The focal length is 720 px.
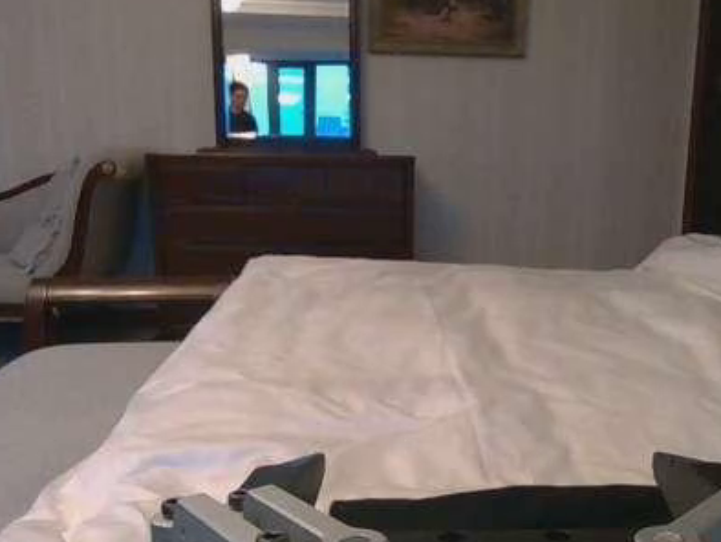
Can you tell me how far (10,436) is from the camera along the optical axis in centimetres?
123.1

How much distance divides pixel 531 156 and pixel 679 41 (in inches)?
39.81

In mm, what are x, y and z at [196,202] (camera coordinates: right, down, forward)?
(-698, -295, 3267)

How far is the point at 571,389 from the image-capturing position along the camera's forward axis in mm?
861

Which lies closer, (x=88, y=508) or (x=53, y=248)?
(x=88, y=508)

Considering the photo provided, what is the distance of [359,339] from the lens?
1.102 metres

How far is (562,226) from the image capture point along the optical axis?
3.849 metres

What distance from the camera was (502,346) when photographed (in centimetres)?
105.1

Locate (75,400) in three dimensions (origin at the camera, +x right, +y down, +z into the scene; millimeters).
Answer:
(-522, 241, 1403)

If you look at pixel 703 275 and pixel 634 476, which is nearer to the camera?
pixel 634 476

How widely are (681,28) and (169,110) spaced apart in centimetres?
267.1

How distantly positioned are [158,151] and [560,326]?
9.632ft

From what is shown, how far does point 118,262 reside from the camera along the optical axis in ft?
11.303

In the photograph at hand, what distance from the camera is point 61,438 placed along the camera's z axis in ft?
4.021

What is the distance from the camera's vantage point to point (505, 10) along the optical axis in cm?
366.0

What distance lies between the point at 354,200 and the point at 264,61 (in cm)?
89.5

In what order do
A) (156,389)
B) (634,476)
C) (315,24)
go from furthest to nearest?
(315,24) > (156,389) > (634,476)

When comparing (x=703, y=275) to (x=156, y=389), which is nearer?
(x=156, y=389)

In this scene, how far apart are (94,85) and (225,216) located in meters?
1.002

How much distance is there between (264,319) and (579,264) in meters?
2.959

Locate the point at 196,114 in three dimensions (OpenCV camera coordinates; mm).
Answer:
(-784, -760, 3686)

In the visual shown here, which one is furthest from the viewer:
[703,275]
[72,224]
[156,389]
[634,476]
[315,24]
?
[315,24]

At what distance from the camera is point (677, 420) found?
77.2 cm
